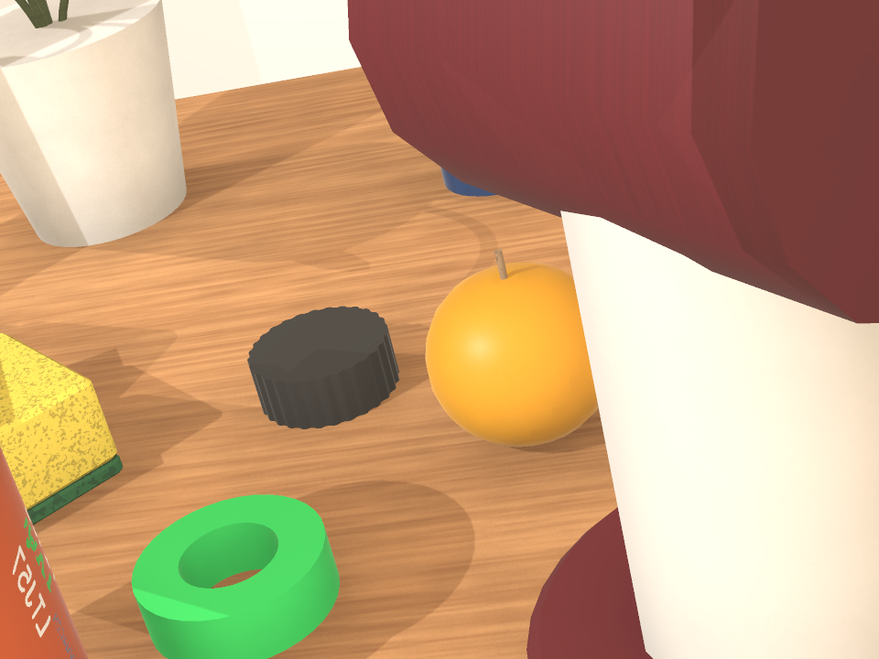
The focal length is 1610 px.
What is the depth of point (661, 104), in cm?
26.9
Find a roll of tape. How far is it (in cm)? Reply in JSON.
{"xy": [248, 605], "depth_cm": 47.3}
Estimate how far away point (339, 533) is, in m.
0.53
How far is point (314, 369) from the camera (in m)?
0.58
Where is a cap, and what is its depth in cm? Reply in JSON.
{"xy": [324, 367], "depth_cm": 58.3}
